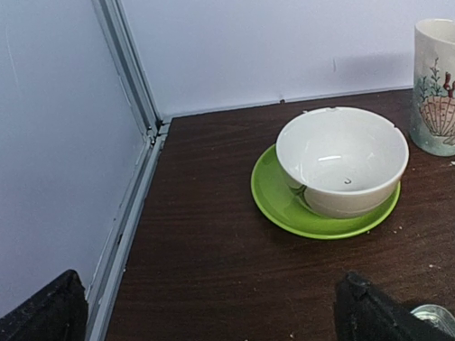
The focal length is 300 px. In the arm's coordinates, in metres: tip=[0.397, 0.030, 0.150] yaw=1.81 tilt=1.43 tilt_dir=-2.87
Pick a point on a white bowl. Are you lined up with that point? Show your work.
White bowl: pixel (342, 155)
Where the gripper would land if lowered vertically: below the image
Offset right in the image ≈ 0.115 m
Offset up in the image ≈ 0.183 m
Image right, in the arm's axes = (cos(yaw), sin(yaw)) = (cos(1.81), sin(1.81)) = (-0.237, 0.972)
Image up, in the arm's axes = (-sin(yaw), cos(yaw)) = (-0.972, -0.237)
Move = offset right × image right + offset up × image up = 0.115 × (-0.237, 0.972) + 0.183 × (-0.972, -0.237) = (-0.205, 0.068) m
Target = tip + move = (0.397, 0.030) + (-0.205, 0.068) = (0.192, 0.098) m
Distance to move = √((-0.205)² + 0.068²) = 0.216 m
Lined up (within 0.02 m)? 0.216 ≥ 0.02, so no
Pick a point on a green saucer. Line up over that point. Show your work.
Green saucer: pixel (276, 200)
Where the gripper would land if lowered vertically: below the image
Offset right in the image ≈ 0.039 m
Offset up in the image ≈ 0.156 m
Image right, in the arm's axes = (cos(yaw), sin(yaw)) = (cos(1.81), sin(1.81)) = (-0.237, 0.972)
Image up, in the arm's axes = (-sin(yaw), cos(yaw)) = (-0.972, -0.237)
Move = offset right × image right + offset up × image up = 0.039 × (-0.237, 0.972) + 0.156 × (-0.972, -0.237) = (-0.161, 0.001) m
Target = tip + move = (0.397, 0.030) + (-0.161, 0.001) = (0.236, 0.031) m
Distance to move = √((-0.161)² + 0.001²) = 0.161 m
Lined up before moving (within 0.02 m)? 0.161 ≥ 0.02, so no
